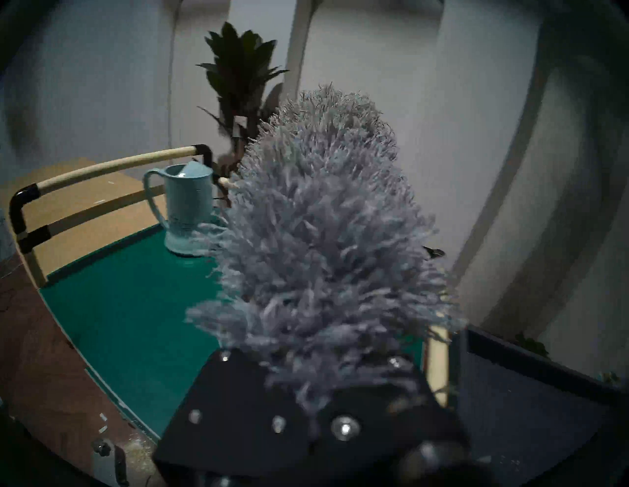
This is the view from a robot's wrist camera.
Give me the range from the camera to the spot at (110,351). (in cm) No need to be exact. 35 centimetres.
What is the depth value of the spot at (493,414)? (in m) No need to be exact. About 0.31 metres.
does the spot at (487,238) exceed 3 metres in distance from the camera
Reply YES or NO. NO.
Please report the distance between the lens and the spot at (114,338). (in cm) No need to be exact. About 37 centimetres.
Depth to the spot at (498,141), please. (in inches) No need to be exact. It's roughly 41 inches from the lens.
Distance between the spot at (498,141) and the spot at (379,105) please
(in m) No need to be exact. Close to 0.69 metres.
